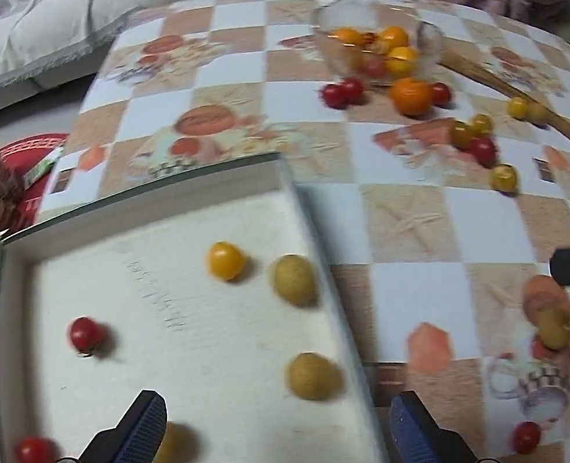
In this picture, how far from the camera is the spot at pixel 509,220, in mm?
about 237 millimetres

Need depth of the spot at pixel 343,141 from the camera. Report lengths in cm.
about 27.4 centimetres

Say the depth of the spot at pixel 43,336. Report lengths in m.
about 0.195 metres

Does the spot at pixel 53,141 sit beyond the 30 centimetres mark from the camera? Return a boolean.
true

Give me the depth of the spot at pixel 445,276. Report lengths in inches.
about 8.4 inches

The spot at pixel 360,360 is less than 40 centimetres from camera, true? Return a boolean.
true

